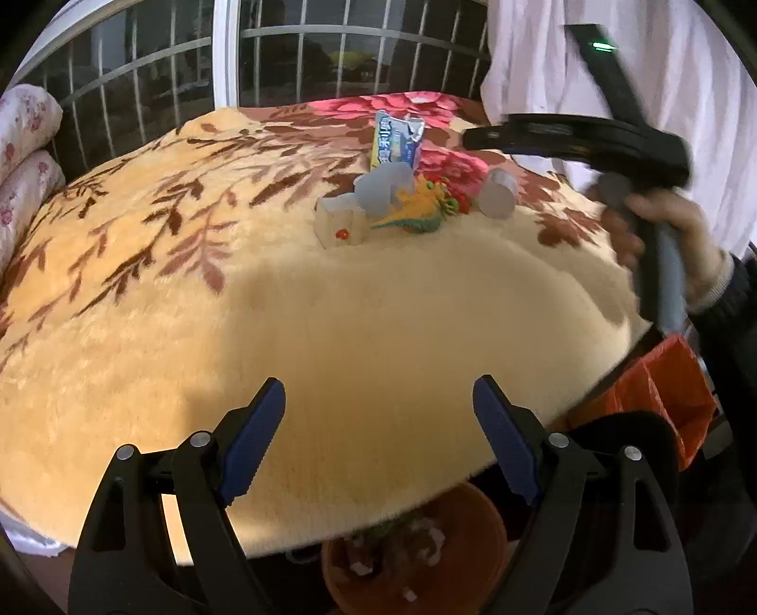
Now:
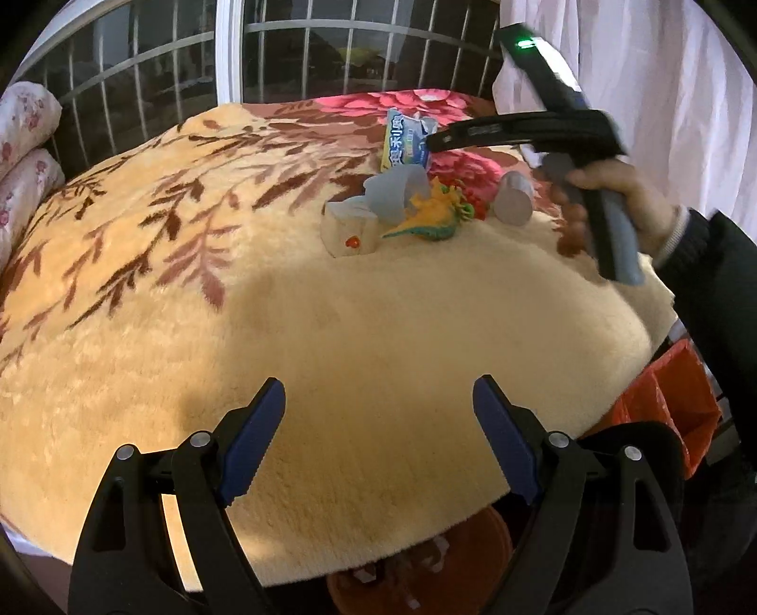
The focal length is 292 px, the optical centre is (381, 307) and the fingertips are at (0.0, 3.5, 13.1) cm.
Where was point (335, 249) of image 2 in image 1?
[326, 241]
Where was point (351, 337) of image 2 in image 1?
[343, 322]
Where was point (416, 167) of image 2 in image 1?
[403, 165]
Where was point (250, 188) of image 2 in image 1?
[247, 187]
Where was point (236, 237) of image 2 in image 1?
[234, 231]
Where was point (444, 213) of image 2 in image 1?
[428, 207]
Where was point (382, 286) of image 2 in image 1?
[371, 275]
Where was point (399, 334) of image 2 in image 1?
[390, 321]
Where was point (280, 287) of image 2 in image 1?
[276, 274]
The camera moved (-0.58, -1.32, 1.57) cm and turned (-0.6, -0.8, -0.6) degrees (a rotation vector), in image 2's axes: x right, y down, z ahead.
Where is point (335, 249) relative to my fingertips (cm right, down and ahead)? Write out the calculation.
In image 1: (326, 241)
Lens distortion: small
Corrected for the turn = (326, 241) rotated by (0.6, 0.8, 0.6) degrees = (331, 237)
Shift in y = 237 - 249 = -12 px
Pixels from centre = 237 - 307 = -70 px
Depth = (focal length * move down - pixels from centre * move ahead) / shift = (292 * (-1.32) - (-70) * 1.57) / (-12) = (-385.44 - (-109.9)) / (-12) = -275.54 / (-12) = 23.0 cm
Right of the camera = (x - centre x) * depth / focal length = (335 - 381) * 23.0 / 292 = -3.6 cm
Down from the camera = (y - centre y) * depth / focal length = (249 - 307) * 23.0 / 292 = -4.6 cm
From the fingertips = (right, down, depth) - fingertips = (-3.6, -4.6, 23.0) - (0.0, 3.5, 13.1) = (-3.6, -8.1, 9.9) cm
Between the fingers? no
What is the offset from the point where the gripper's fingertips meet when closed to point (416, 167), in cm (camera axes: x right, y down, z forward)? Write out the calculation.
In image 1: (403, 165)
Lens distortion: small
Corrected for the turn = (403, 165) rotated by (0.6, 0.8, 0.6) degrees = (409, 161)
Shift in x = 409 - 416 = -7 px, too small to triangulate
Depth: about 24.2 cm
Right of the camera: about 3.2 cm
Down from the camera: about -12.7 cm
From the fingertips = (right, down, depth) - fingertips = (3.2, -12.7, 24.2) - (0.0, 3.5, 13.1) = (3.2, -16.2, 11.1) cm
Between the fingers? no
